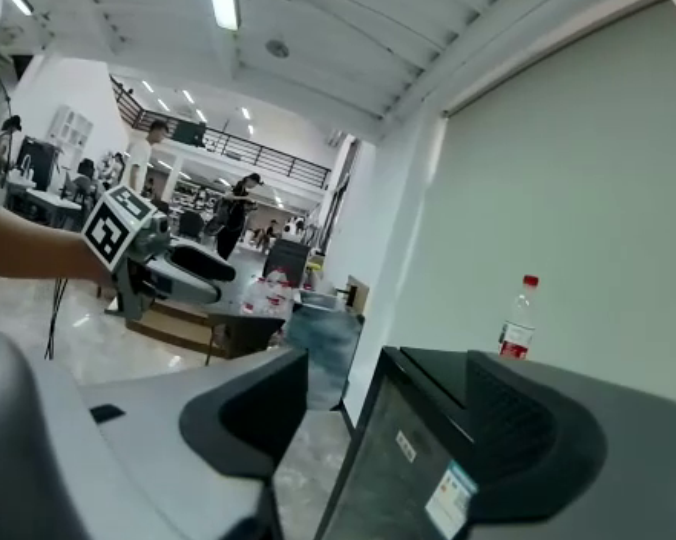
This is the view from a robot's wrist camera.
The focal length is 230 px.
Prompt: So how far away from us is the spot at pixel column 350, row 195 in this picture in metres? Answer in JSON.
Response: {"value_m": 3.41}

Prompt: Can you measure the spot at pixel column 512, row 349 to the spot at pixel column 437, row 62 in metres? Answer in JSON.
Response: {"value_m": 2.03}

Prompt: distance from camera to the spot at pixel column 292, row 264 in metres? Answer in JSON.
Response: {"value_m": 3.08}

